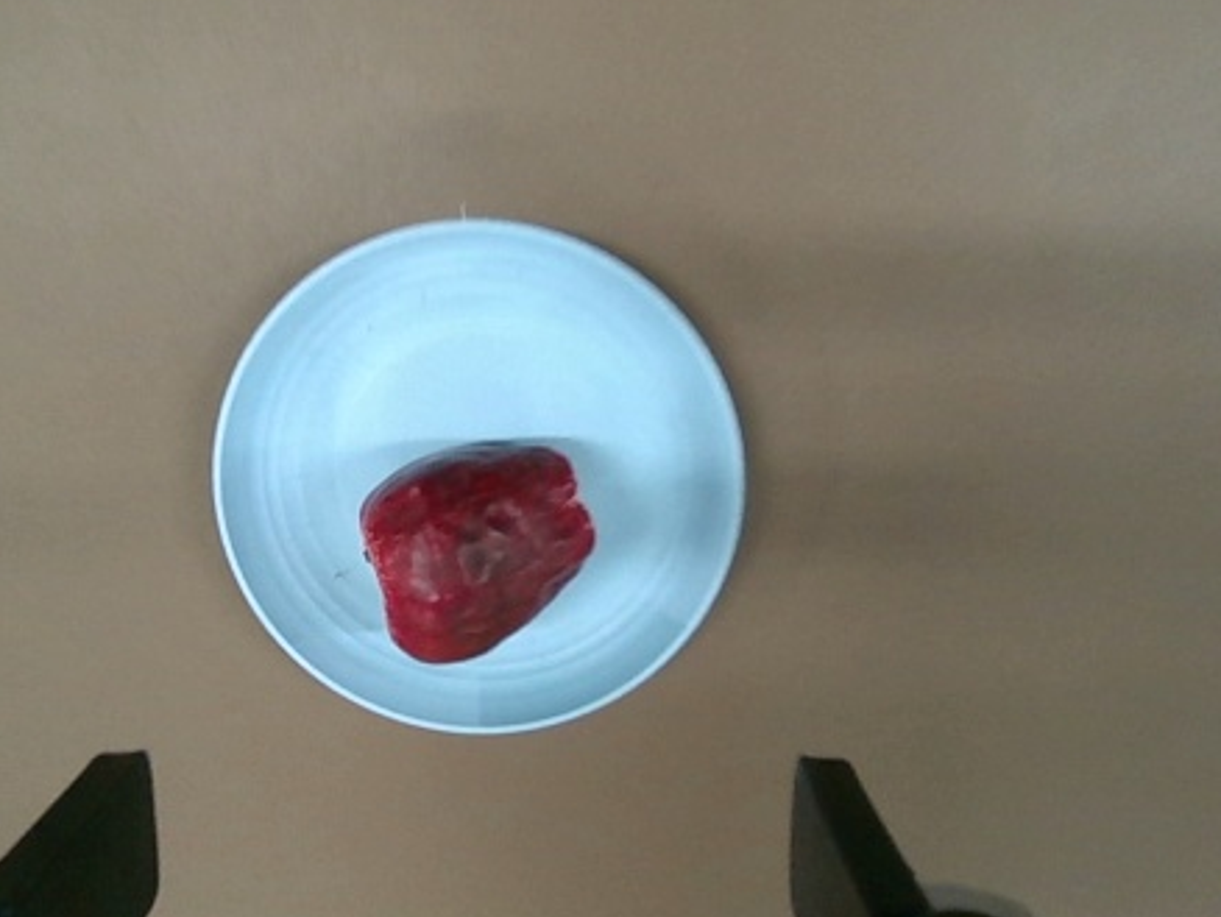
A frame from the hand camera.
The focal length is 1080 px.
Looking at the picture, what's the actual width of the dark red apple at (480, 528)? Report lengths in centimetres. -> About 7.7 centimeters
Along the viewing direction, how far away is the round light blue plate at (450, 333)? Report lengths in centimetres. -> About 41.9 centimeters
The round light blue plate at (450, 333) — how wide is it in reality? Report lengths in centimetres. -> About 20.1 centimeters
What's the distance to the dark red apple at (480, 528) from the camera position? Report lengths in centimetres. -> About 37.1 centimeters
